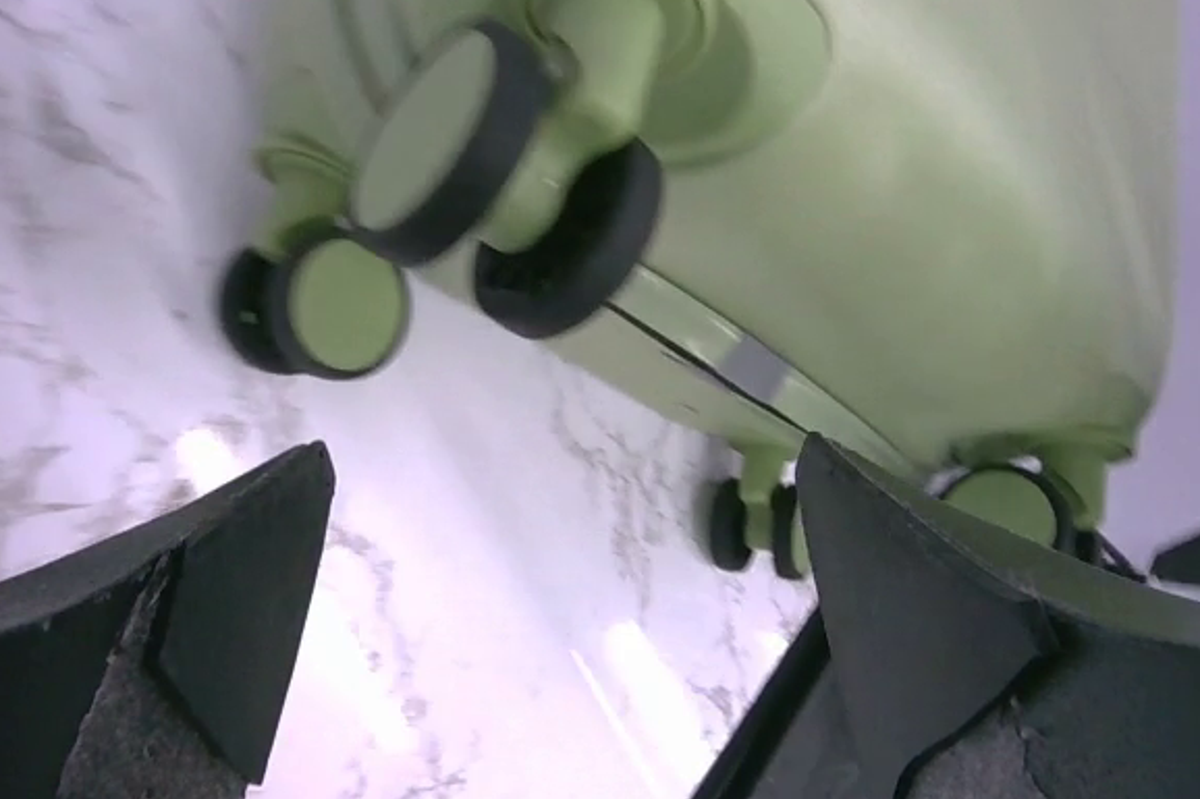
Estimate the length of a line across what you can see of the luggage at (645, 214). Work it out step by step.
Actual size ≈ 34.0 cm
Opposite edges: (268, 214), (1174, 214)
Apparent size = 1174 − 268 = 906 px
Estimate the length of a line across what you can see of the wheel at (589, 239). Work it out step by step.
Actual size ≈ 5.0 cm
Opposite edges: (489, 315), (661, 186)
Apparent size = √((661 − 489)² + (315 − 186)²) = 215 px
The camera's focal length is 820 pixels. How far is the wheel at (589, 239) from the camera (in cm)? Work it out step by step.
Depth = focal length × actual size ÷ apparent size = 820 × 5.0 ÷ 215 = 19.1 cm
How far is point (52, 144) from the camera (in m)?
0.276
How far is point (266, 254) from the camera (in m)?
0.283
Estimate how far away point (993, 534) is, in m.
0.098
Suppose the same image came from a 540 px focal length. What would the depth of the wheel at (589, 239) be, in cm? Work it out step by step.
Depth = focal length × actual size ÷ apparent size = 540 × 5.0 ÷ 215 = 12.6 cm
